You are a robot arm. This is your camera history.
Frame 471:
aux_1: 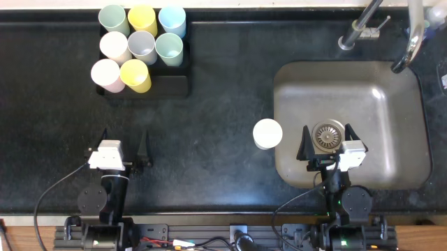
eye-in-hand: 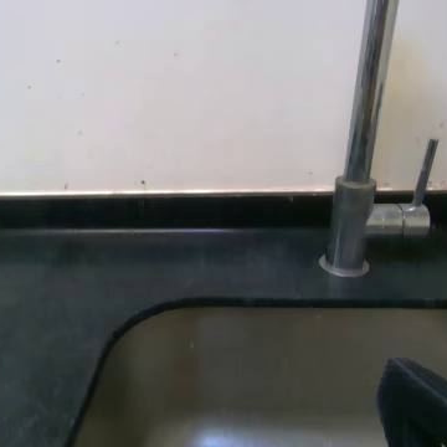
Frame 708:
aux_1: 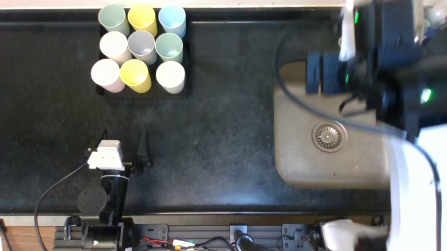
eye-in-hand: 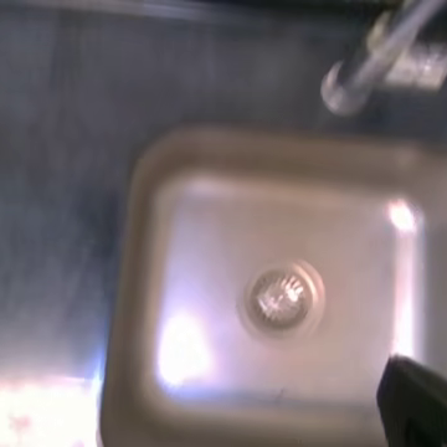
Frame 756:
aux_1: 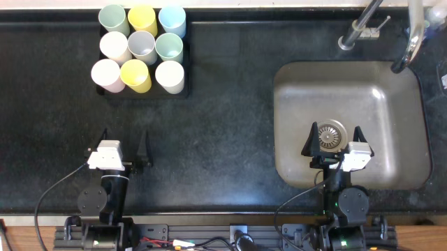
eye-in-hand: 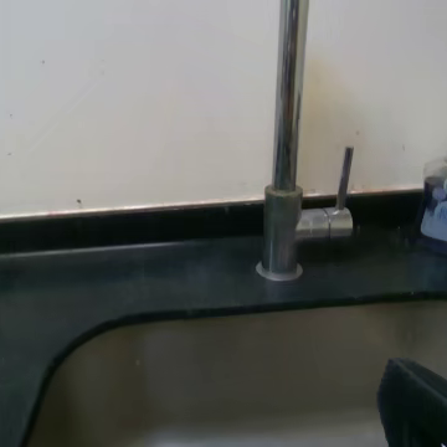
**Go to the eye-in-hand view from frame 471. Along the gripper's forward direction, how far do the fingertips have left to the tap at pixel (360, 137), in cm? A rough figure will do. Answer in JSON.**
{"answer_cm": 31}

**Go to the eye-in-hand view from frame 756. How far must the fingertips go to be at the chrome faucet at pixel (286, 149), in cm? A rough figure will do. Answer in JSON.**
{"answer_cm": 35}

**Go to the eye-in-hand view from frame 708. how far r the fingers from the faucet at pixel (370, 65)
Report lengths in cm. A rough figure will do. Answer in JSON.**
{"answer_cm": 38}

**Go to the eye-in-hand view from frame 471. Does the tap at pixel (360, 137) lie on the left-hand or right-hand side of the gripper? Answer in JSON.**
{"answer": "right"}

